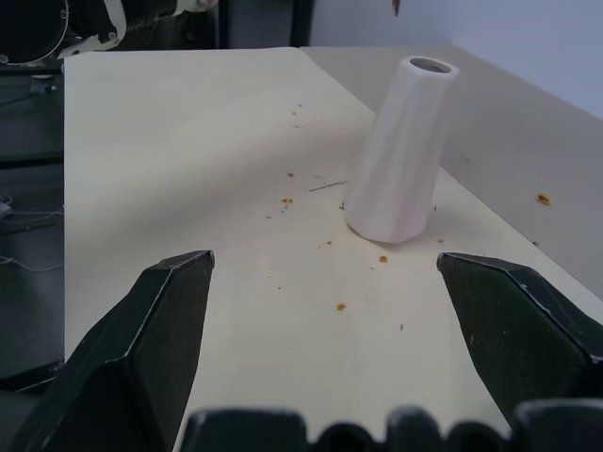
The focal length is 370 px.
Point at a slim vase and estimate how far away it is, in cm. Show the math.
Location: (401, 151)
Endpoints: (378, 241), (420, 56)
Size in the image = √((420 - 378)² + (241 - 56)²) = 190 px
Physical size ≈ 14.9 cm
Distance from the camera = focal length · physical size / size in the image = 370 · 14.9 / 190 = 29.0 cm
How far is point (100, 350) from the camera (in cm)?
5.8
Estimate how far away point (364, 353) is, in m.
0.253
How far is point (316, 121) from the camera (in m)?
0.494
